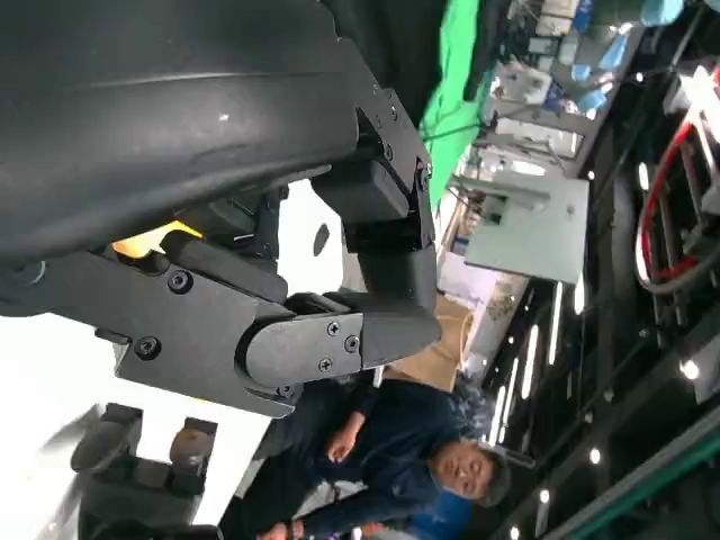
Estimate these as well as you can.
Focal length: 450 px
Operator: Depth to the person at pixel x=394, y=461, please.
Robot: Roughly 146.9 centimetres from the viewpoint.
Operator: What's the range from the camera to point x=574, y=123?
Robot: Roughly 510.5 centimetres from the viewpoint.
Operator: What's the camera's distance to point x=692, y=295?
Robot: Its depth is about 302.0 centimetres.
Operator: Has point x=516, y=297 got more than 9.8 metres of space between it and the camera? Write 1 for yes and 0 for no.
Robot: 0
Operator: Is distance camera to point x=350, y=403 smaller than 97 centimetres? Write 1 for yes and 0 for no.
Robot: 0
